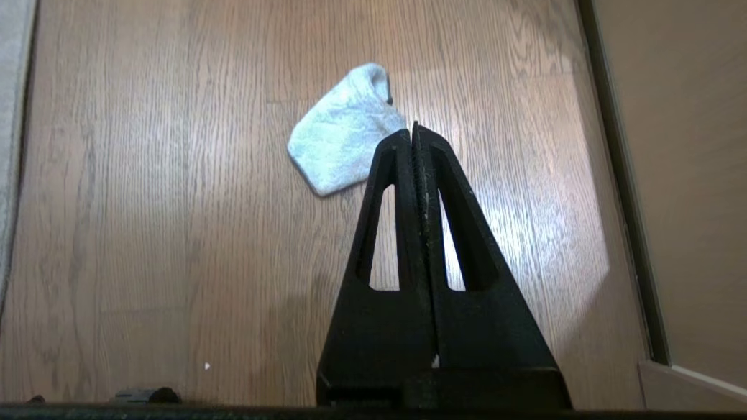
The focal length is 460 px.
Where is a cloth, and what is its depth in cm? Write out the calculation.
Location: (344, 129)
Edge pixels: (305, 177), (390, 92)
Span in the image = √((390 − 305)² + (177 − 92)²) = 120 px
Real span ≈ 17.2 cm
Distance = focal length × real span ÷ span in the image = 460 × 17.2 ÷ 120 = 65.9 cm
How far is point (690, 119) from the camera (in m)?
0.489
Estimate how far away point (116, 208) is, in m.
0.689
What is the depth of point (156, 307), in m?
0.649
